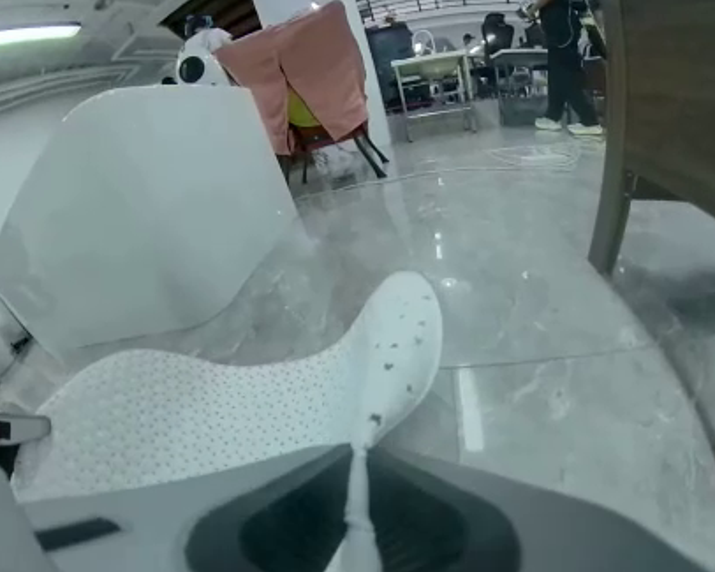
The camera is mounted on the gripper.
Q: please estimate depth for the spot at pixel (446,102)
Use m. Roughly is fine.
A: 2.49 metres.
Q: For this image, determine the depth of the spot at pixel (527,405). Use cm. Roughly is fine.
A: 25 centimetres.
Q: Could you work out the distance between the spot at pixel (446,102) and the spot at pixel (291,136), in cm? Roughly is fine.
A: 211 centimetres.
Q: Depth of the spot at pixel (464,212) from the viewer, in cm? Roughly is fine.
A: 73 centimetres.
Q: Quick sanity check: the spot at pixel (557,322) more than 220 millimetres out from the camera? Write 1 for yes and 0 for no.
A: 1
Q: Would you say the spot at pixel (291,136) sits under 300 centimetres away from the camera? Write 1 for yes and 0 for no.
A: 1
